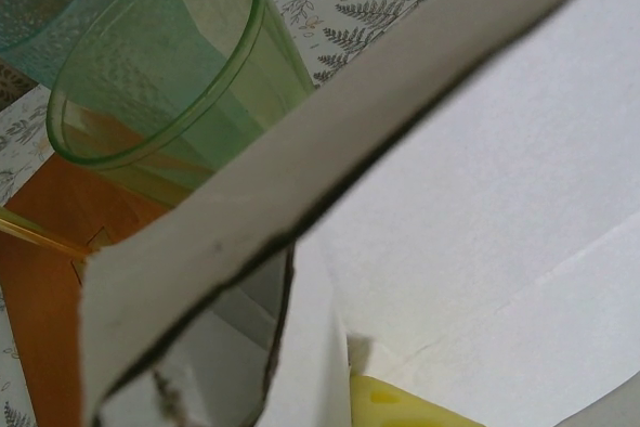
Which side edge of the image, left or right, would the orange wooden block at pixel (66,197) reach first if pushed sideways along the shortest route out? left
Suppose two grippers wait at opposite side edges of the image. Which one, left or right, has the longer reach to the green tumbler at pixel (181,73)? right
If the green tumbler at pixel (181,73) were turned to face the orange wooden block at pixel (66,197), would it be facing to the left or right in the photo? left
